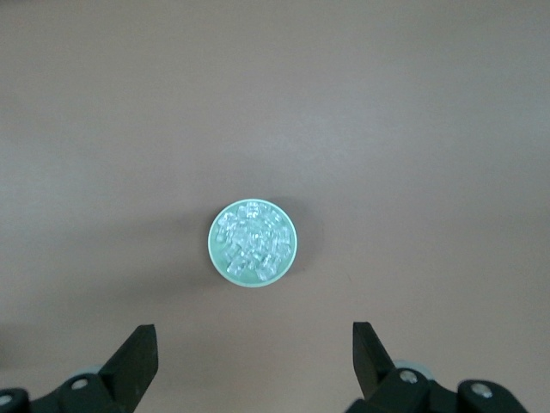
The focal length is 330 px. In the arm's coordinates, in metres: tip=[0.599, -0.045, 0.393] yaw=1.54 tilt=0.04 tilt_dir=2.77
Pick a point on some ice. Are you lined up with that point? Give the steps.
Ice: at (253, 242)
Spot straight below the gripper: (264, 228)
Gap right in the image ~ -0.017 m
Gap up in the image ~ -0.022 m
Image right, in the arm's axes = (cos(yaw), sin(yaw)) = (cos(1.54), sin(1.54)) = (0.031, 1.000)
Image up, in the arm's axes = (-sin(yaw), cos(yaw)) = (-1.000, 0.031)
Move = gap right * image right + gap up * image up = -0.017 * (0.031, 1.000) + (-0.022) * (-1.000, 0.031) = (0.021, -0.018) m
Target = tip + move = (0.599, -0.045) + (0.021, -0.018) = (0.620, -0.063) m
Length of the move = sqrt(0.021**2 + (-0.018)**2) = 0.028 m
Lined up (within 0.02 m)? 0.028 >= 0.02, so no
